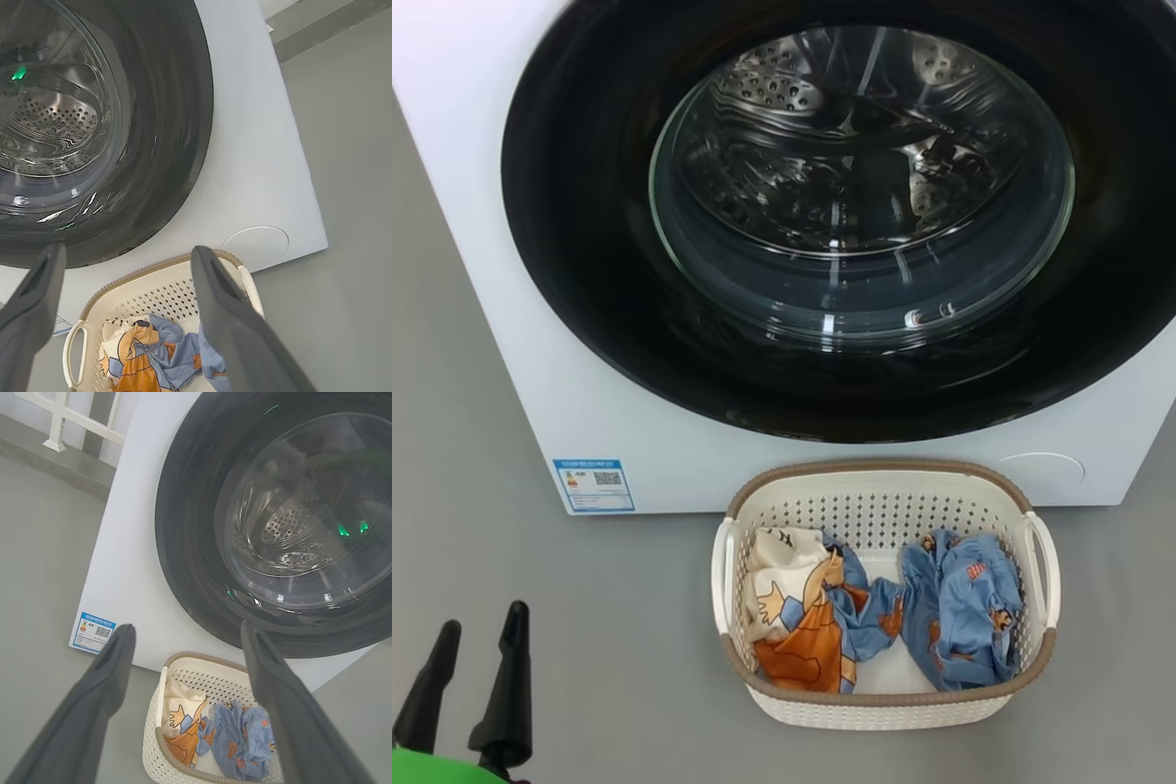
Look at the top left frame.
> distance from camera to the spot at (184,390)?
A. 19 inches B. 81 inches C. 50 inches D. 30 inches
A
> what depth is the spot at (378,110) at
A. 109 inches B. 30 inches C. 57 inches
B
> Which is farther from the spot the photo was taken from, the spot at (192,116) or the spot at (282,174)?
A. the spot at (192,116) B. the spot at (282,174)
B
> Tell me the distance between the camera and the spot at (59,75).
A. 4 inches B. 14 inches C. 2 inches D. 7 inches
B
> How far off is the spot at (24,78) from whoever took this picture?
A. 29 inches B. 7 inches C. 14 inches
C
